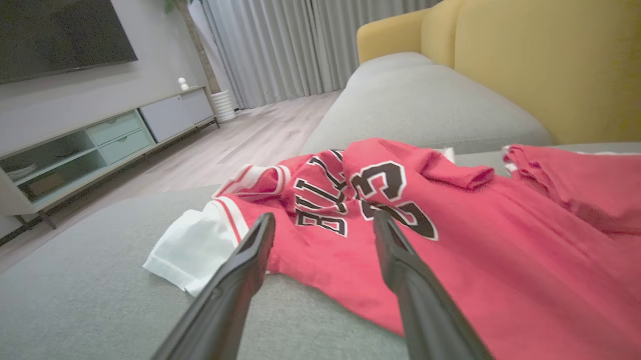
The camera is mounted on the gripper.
The depth at the TV cabinet at x=100, y=145 is 6 feet.
The spot at pixel x=411, y=23 and the TV cabinet at x=100, y=145 are 9 feet apart.
For the spot at pixel x=456, y=163 versus the spot at pixel x=494, y=267, closer to the camera is the spot at pixel x=494, y=267.
The spot at pixel x=400, y=25 appears at a camera distance of 7 feet.
In this photo, of the spot at pixel x=92, y=153 and the spot at pixel x=194, y=138, the one closer to the camera is the spot at pixel x=92, y=153.
The estimated depth of the spot at pixel x=148, y=171 from the camera is 7 feet.
The camera is separated from the spot at pixel x=411, y=23 by 7 feet.
